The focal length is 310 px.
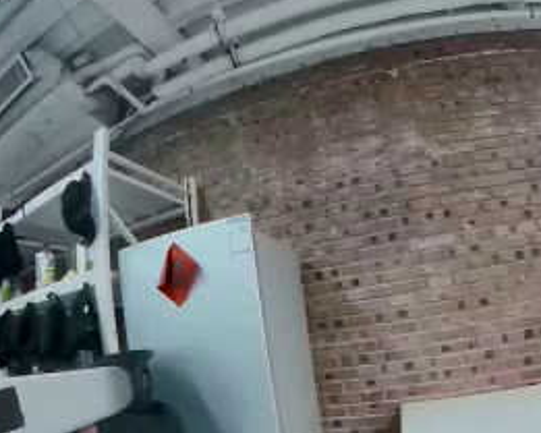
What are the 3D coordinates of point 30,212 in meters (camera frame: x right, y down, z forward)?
(-1.089, -0.064, 1.285)

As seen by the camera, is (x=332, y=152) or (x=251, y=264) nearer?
(x=251, y=264)

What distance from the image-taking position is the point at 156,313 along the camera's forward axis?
3.044 feet

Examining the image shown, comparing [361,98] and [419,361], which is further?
[361,98]

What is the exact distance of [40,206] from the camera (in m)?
1.255

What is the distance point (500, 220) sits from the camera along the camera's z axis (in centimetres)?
114.6

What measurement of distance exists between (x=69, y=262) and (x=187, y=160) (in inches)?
38.51

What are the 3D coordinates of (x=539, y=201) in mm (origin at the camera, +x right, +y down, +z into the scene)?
(1170, -123, 1098)

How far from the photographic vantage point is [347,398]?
3.899 ft

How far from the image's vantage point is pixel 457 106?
4.385 feet

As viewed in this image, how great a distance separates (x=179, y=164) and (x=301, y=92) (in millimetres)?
781

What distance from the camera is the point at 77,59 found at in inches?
67.97

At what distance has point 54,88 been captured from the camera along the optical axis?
5.287 ft

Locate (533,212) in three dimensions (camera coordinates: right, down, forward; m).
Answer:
(1.135, -0.073, 1.099)

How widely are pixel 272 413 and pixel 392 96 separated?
1.471 m

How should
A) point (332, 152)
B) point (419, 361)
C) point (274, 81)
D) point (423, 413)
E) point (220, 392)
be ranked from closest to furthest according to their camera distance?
point (220, 392) → point (423, 413) → point (419, 361) → point (332, 152) → point (274, 81)

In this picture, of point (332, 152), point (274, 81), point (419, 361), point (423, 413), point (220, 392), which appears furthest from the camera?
point (274, 81)

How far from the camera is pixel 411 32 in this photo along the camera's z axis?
1.478 meters

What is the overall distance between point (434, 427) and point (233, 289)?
0.833m

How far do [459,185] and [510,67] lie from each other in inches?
29.01

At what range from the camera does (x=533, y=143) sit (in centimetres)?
116.5

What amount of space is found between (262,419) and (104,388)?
29.78 inches

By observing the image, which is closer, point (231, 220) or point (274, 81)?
point (231, 220)
